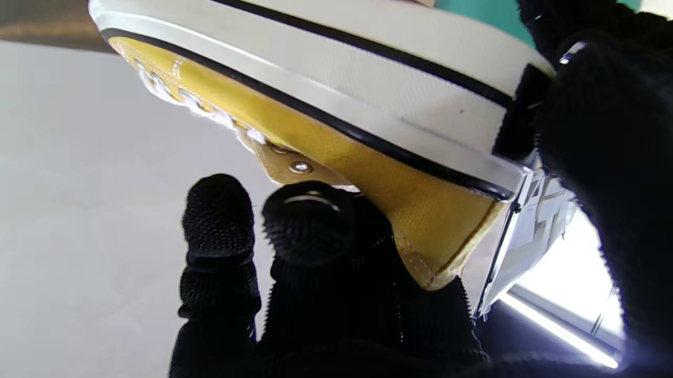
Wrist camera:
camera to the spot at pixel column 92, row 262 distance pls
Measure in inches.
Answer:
Somewhere near 15.6 inches.
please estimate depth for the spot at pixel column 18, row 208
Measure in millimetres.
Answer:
The camera is 335 millimetres from the spot at pixel column 18, row 208.
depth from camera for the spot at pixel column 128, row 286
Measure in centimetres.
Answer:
Estimated at 43.2 centimetres.
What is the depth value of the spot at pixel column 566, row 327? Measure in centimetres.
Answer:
Its depth is about 218.8 centimetres.
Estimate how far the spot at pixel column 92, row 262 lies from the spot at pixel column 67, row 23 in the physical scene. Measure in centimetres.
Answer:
Just about 30.3 centimetres.
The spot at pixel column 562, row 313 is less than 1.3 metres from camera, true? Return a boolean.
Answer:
False
